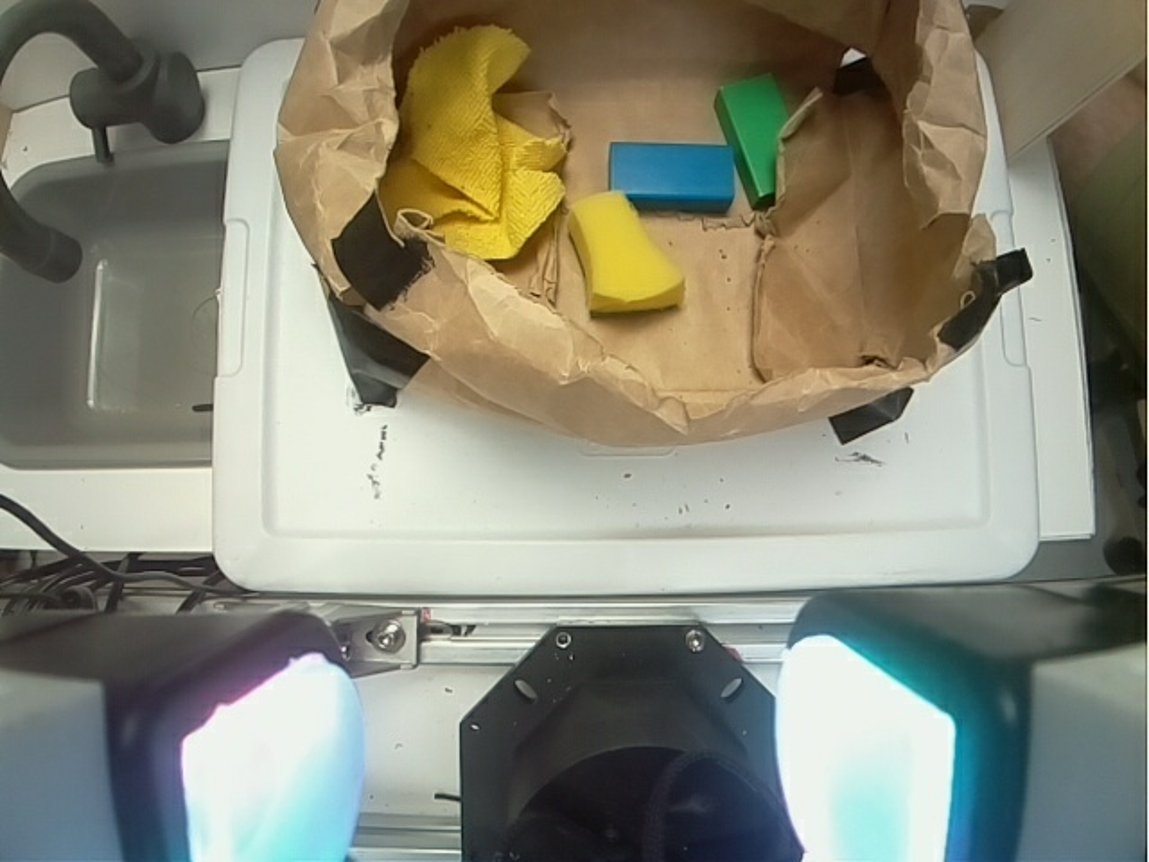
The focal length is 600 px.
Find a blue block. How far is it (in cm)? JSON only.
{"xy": [688, 178], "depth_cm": 28.2}
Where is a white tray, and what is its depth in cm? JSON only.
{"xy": [421, 498], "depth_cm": 28.4}
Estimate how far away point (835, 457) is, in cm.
28.2
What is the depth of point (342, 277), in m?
0.180
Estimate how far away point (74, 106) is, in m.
0.285
